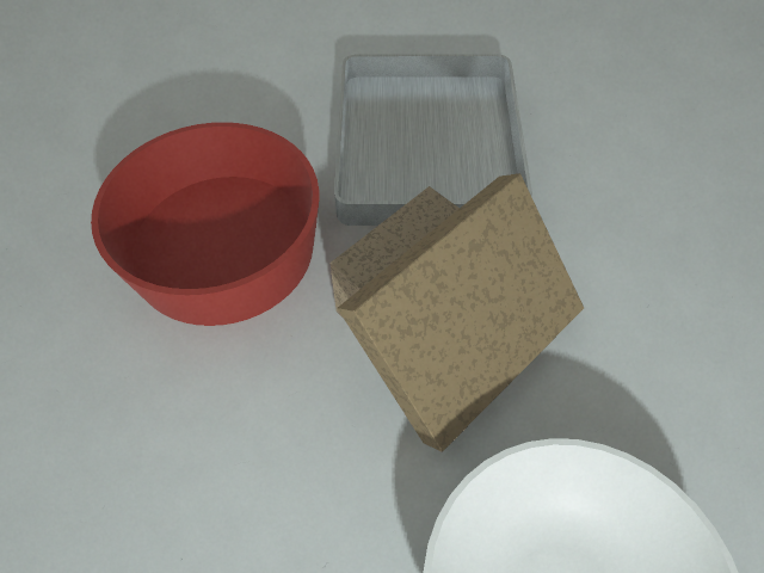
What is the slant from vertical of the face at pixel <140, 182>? 10 deg
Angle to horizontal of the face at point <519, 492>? 45 deg
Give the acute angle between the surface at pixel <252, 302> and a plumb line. 10 deg
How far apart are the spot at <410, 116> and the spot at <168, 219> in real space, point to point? 0.184 metres
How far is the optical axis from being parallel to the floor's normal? 33 deg
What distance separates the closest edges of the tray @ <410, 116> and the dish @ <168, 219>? 0.014 metres
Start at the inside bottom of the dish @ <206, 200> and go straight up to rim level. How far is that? 0.038 metres
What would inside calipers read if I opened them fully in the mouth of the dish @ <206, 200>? 0.121 metres
